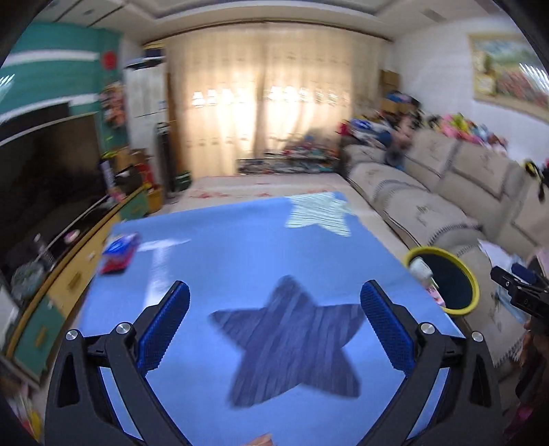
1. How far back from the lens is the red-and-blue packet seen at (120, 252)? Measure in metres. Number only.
0.343
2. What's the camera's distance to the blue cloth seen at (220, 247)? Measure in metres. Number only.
0.412
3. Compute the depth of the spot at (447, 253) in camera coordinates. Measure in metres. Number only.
0.430
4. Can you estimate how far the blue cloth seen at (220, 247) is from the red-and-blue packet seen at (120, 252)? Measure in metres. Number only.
0.214
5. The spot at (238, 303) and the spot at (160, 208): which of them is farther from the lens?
spot at (160, 208)
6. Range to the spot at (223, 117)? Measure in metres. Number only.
2.554
